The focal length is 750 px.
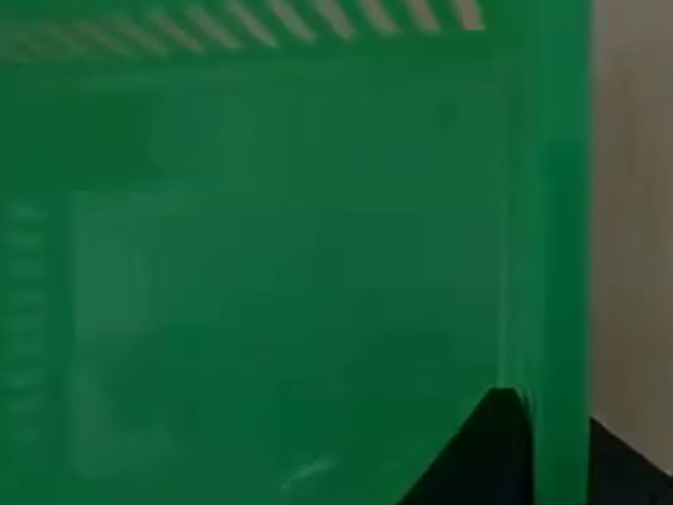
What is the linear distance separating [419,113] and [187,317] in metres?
0.068

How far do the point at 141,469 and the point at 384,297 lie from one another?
7.0cm

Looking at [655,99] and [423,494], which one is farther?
[655,99]

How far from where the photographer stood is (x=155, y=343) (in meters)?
0.174

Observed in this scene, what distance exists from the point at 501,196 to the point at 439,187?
0.50 inches

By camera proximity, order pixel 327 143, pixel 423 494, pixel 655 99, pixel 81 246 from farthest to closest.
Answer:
pixel 81 246
pixel 327 143
pixel 655 99
pixel 423 494

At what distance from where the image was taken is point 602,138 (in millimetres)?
135

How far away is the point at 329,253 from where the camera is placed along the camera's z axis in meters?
0.157

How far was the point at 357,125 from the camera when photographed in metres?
0.156

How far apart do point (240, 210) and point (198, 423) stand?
0.156ft

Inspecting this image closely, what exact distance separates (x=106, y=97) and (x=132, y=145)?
1.3cm

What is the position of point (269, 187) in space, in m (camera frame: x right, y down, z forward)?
(-0.013, -0.014, 0.163)

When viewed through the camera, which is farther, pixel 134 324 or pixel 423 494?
pixel 134 324

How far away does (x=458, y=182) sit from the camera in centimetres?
14.7

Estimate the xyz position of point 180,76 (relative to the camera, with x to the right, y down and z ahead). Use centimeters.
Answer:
(-3.3, -3.8, 17.2)

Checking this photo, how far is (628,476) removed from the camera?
0.237ft

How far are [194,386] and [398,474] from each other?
0.165 ft

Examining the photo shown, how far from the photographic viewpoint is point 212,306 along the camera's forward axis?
0.168 metres

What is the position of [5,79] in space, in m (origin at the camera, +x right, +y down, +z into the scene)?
(-0.075, -0.039, 0.189)

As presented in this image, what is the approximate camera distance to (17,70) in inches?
7.40

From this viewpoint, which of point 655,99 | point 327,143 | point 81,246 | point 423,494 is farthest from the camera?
point 81,246

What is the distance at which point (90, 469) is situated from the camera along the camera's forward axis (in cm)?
17.9

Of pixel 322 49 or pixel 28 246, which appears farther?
pixel 28 246
